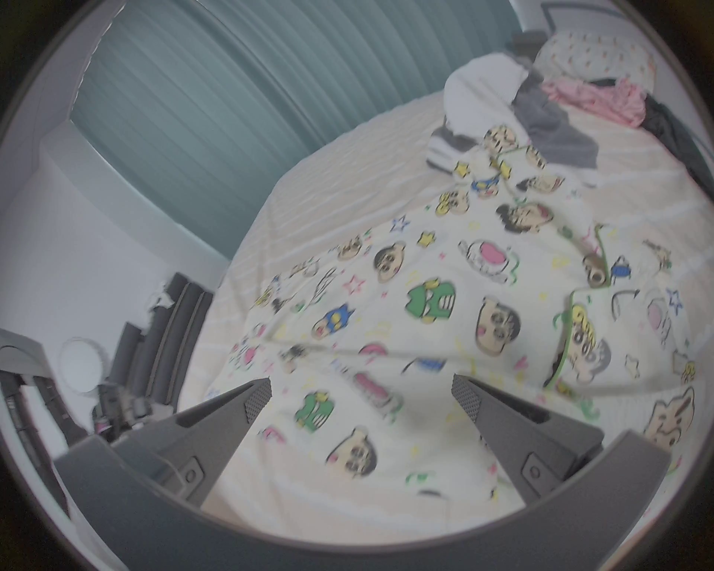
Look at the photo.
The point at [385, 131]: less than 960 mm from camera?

yes

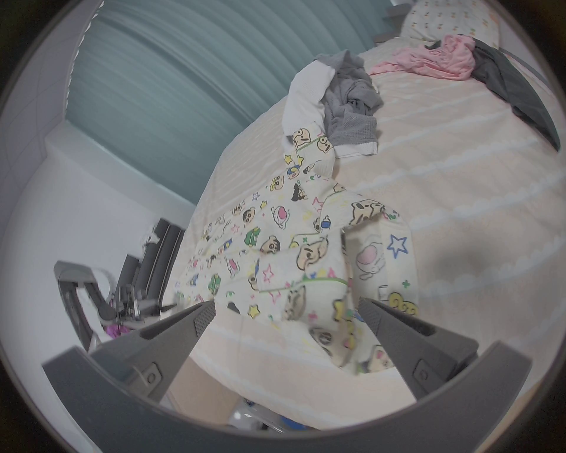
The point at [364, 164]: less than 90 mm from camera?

no

